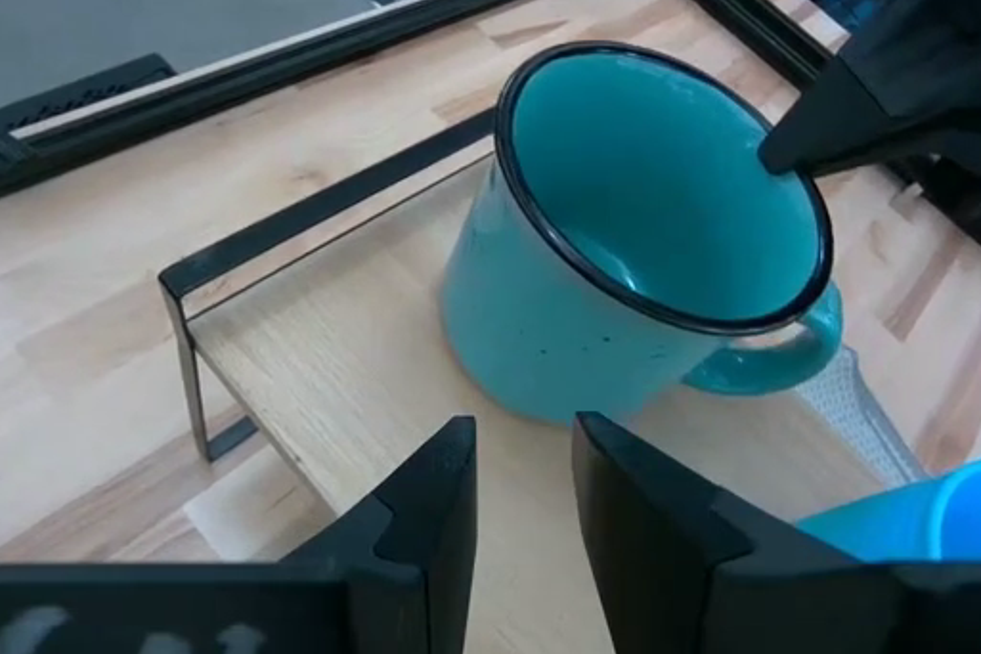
[request] How must the blue mug located at (643, 251) translate in the camera frame (left/right, up/down, forward/back) to arrive where the handle located at (741, 371) is? In metres, please.
[reply] Right 0.032 m, then down 0.047 m, then back 0.015 m.
[request] Does the blue mug measure under 0.053 m across?
[reply] No.
